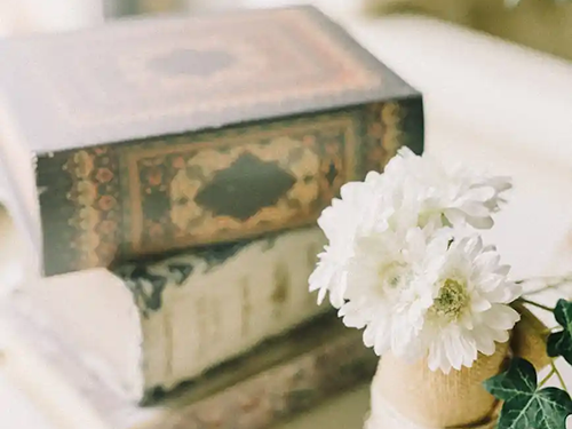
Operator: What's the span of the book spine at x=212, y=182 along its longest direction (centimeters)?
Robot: It comes to about 19.4cm.
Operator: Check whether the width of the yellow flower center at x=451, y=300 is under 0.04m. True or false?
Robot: True.
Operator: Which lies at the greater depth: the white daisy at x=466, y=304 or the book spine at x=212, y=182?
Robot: That's the book spine.
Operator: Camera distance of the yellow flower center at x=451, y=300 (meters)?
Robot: Somewhere near 0.509m.
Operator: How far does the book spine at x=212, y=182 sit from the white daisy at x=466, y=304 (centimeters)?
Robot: It's about 16.5cm.
